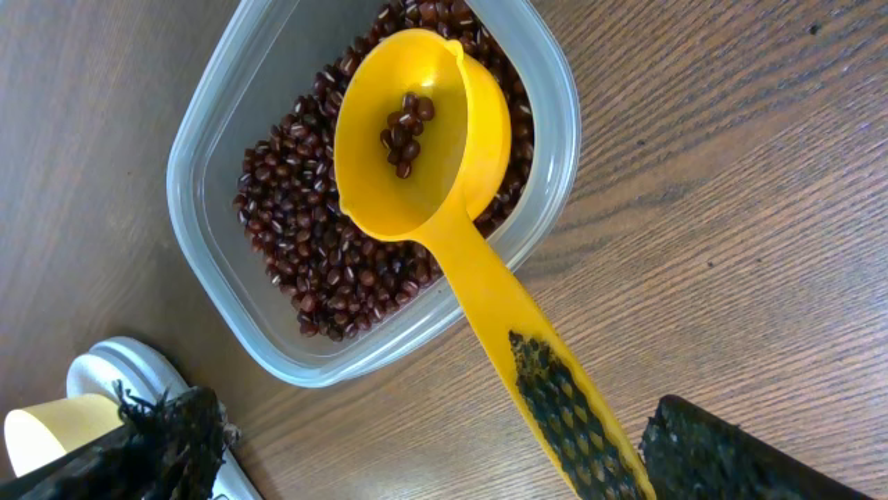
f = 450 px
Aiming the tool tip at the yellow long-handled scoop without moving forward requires one centimetre to the right and four centimetres up.
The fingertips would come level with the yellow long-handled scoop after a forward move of five centimetres.
